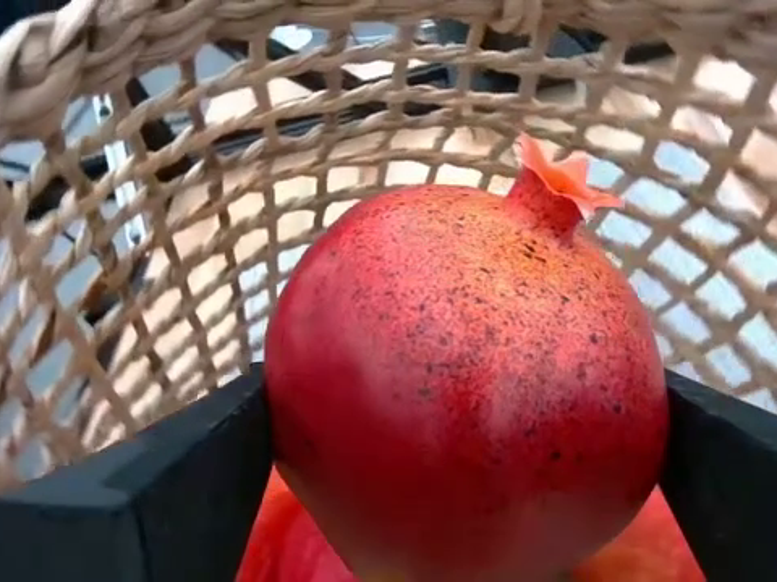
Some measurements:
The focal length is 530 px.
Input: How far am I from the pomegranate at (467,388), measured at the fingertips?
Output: 3.4 cm
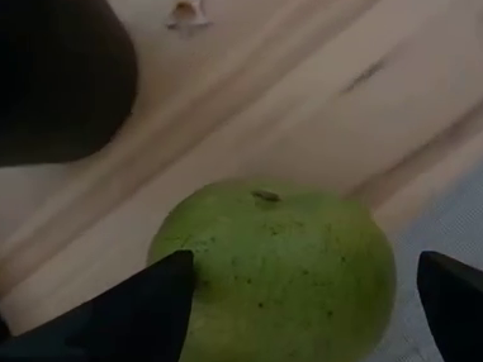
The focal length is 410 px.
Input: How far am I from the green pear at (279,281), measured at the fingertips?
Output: 0.9 cm
